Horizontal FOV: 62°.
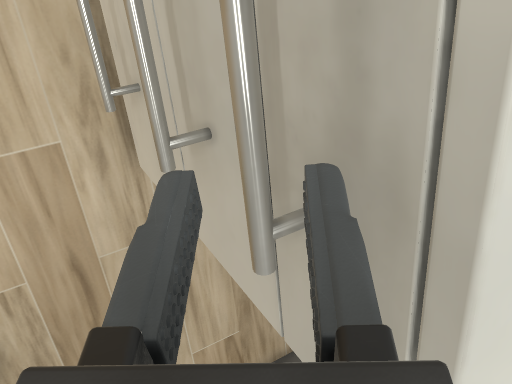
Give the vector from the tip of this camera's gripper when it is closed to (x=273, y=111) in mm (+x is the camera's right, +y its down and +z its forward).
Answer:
(11, -43, 103)

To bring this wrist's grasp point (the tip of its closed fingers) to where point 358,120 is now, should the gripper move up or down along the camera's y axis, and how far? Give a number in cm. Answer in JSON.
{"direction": "up", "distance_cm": 2.8}

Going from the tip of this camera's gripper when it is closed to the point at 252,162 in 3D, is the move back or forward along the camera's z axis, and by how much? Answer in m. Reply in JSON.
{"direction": "forward", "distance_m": 0.047}

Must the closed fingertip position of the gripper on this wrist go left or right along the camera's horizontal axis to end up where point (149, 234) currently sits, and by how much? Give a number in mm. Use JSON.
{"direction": "left", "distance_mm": 25}

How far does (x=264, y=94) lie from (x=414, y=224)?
11.4 centimetres

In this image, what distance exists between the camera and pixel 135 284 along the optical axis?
0.094 metres

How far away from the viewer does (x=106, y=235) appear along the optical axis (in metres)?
0.720

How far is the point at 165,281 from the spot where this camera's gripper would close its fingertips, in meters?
0.045

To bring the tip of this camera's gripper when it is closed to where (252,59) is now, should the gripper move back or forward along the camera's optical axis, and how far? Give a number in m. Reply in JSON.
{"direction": "forward", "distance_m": 0.029}

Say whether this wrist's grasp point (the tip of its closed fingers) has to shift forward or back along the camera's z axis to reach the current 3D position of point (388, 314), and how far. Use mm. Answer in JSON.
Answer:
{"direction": "forward", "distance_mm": 65}

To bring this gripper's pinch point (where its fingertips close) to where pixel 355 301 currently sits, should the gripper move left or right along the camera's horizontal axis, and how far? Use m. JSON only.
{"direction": "right", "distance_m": 0.022}

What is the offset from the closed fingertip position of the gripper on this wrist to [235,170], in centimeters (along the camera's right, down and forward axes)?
(-1.3, -1.4, 17.9)

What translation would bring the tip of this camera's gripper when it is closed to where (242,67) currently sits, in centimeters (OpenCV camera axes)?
(-0.4, -4.5, 2.9)

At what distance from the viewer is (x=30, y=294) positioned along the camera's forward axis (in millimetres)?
694

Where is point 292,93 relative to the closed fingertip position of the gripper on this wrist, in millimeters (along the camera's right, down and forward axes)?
(19, -47, 80)

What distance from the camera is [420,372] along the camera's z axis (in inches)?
2.55

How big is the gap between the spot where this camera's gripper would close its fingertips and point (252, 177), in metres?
0.050

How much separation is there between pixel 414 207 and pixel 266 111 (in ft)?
0.358

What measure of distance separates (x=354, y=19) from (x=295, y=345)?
23.2 cm

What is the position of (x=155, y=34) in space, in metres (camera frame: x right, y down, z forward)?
(-0.090, -0.141, 0.381)
